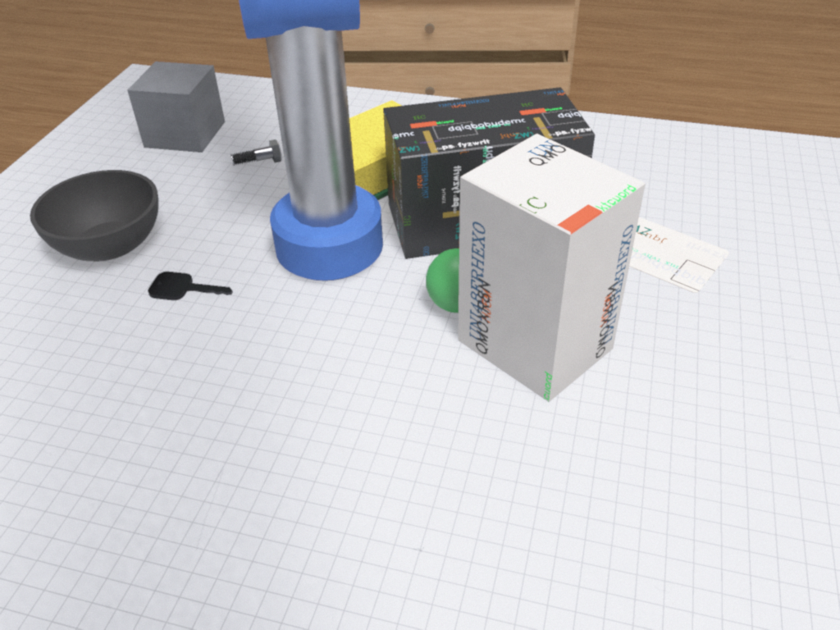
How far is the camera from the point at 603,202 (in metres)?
0.386

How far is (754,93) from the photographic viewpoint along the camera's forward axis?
7.994 ft

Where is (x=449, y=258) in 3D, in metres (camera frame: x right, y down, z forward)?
(0.018, -0.034, 0.482)

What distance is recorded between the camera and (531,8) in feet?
7.191

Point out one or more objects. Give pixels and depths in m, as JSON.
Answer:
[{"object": "bowl", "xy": [97, 214], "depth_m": 0.579}, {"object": "key", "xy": [180, 286], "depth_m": 0.525}]

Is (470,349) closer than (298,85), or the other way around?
(298,85)

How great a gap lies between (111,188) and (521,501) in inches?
14.74

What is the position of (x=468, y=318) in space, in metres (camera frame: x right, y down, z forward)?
(0.028, 0.002, 0.465)

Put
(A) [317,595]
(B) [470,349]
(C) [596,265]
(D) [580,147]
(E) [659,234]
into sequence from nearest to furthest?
1. (A) [317,595]
2. (C) [596,265]
3. (B) [470,349]
4. (D) [580,147]
5. (E) [659,234]

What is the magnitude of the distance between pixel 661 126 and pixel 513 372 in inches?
12.68

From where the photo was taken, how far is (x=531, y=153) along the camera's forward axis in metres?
0.421

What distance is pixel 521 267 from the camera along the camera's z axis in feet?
1.333

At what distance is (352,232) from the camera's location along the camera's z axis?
512mm

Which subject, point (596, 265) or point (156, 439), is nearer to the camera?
point (596, 265)

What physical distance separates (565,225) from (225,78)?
0.492 metres

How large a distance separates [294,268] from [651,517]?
10.66 inches

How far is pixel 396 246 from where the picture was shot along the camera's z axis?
1.827 feet

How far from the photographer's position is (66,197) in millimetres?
566
